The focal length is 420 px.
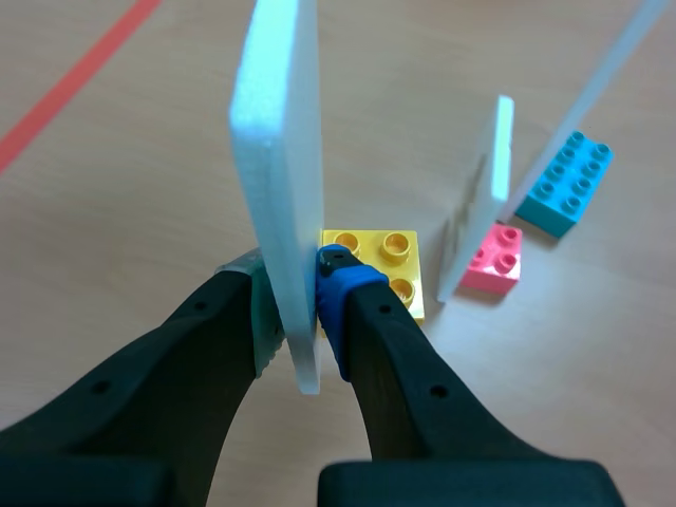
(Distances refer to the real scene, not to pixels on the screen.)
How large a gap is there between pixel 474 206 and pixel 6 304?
0.830 ft

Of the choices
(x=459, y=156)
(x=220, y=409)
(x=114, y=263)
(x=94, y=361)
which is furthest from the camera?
(x=459, y=156)

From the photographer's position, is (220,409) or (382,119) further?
(382,119)

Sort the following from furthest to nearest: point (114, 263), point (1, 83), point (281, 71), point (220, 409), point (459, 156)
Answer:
point (1, 83)
point (459, 156)
point (114, 263)
point (220, 409)
point (281, 71)

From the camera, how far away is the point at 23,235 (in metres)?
0.25

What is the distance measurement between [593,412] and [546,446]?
31 mm

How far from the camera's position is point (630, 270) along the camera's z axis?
23.7 centimetres

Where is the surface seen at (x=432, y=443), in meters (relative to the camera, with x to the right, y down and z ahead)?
(0.012, 0.027, 0.057)

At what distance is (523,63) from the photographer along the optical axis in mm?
320

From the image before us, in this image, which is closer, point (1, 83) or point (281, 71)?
point (281, 71)

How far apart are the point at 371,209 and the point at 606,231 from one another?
0.14m

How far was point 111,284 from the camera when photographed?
0.764ft

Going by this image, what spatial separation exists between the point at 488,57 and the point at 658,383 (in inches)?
9.95

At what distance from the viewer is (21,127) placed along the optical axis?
0.944 feet

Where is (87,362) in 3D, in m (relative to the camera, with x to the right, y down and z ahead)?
(-0.134, 0.058, 0.212)

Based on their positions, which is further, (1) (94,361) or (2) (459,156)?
(2) (459,156)

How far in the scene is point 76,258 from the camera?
9.46 inches

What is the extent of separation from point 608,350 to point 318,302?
0.18 m

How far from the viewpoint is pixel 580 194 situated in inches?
9.31

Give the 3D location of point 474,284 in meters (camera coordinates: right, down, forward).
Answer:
(0.072, 0.018, 0.227)

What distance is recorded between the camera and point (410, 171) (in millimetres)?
270

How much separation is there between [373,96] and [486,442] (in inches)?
11.12

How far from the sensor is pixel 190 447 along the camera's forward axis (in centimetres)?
8.1
